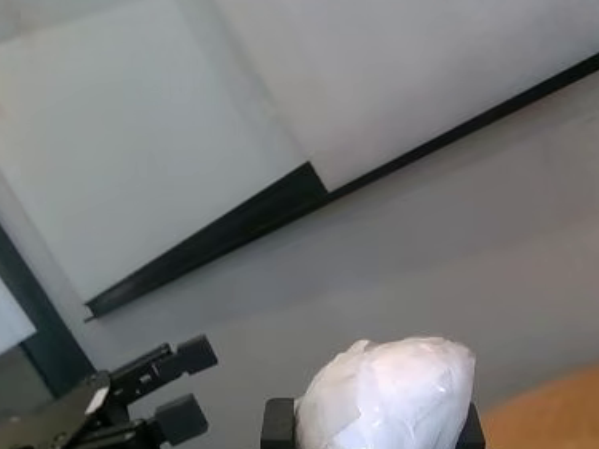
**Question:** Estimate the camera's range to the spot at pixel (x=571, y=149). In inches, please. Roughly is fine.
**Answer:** I'd estimate 20 in.

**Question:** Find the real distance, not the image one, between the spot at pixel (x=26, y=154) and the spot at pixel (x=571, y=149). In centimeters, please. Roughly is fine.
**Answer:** Best guess: 144 cm.

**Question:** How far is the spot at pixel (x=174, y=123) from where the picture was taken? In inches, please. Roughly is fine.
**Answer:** 39 in or so.

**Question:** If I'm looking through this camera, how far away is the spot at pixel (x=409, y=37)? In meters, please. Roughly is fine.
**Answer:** Close to 0.56 m.

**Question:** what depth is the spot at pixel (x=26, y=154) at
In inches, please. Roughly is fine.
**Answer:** 64 in from the camera.

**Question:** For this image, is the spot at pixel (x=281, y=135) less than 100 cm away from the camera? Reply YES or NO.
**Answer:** YES

